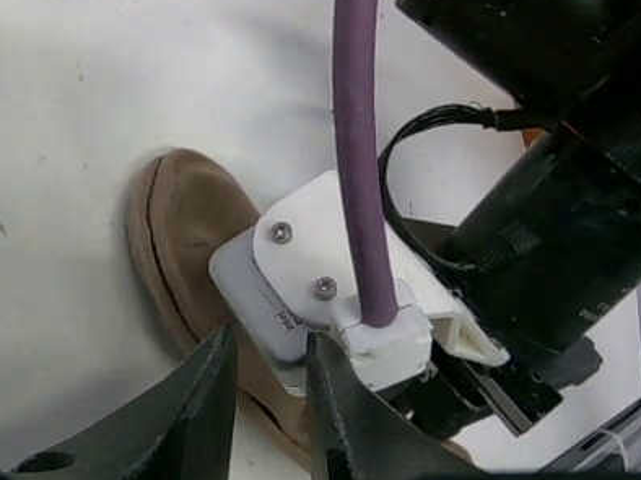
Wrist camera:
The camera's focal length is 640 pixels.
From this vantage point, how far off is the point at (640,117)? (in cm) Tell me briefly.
The point at (640,117) sits about 18.3 cm away.
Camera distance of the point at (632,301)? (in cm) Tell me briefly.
Looks like 68.3 cm.
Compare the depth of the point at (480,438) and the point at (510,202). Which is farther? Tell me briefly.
The farther one is the point at (480,438).
